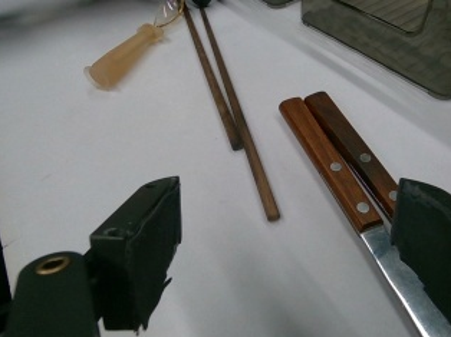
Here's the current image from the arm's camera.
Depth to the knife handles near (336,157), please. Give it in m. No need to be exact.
Estimated at 0.17m.
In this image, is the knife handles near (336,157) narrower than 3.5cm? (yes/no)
Yes.
